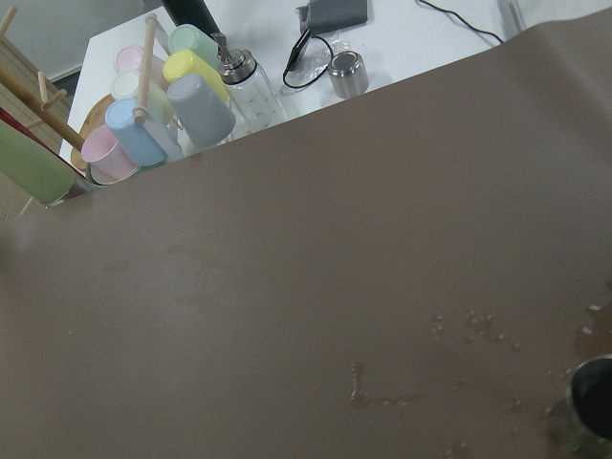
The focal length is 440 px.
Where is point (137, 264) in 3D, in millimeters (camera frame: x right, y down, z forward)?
(-207, 40, 544)

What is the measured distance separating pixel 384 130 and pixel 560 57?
0.672 feet

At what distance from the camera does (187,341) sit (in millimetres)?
464

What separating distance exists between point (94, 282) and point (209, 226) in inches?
6.45

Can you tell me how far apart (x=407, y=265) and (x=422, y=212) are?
6.0cm

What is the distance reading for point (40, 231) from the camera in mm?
638

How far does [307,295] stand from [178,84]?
356mm

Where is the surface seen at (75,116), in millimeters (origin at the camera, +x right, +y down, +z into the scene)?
(-505, -253, 969)

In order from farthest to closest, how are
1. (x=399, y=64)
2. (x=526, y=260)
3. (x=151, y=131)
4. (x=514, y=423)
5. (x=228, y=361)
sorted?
(x=399, y=64) → (x=151, y=131) → (x=228, y=361) → (x=526, y=260) → (x=514, y=423)

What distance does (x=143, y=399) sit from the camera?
1.470 feet

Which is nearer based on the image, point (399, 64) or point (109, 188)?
point (109, 188)

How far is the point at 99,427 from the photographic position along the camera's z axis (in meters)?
0.448

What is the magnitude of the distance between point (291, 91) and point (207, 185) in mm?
290

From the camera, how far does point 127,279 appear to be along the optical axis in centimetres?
53.7

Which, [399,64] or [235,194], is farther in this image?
[399,64]

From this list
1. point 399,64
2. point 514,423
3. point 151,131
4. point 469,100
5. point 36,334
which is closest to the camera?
point 514,423

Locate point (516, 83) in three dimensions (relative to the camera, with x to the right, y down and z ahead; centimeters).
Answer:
(23.2, -16.4, 49.1)

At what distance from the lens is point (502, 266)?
39.6cm

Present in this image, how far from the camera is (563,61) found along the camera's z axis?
0.484m

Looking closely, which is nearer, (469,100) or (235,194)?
(469,100)

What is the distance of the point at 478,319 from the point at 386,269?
3.72 inches

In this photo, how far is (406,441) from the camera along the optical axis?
35.2 cm

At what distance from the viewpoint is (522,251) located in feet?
1.299
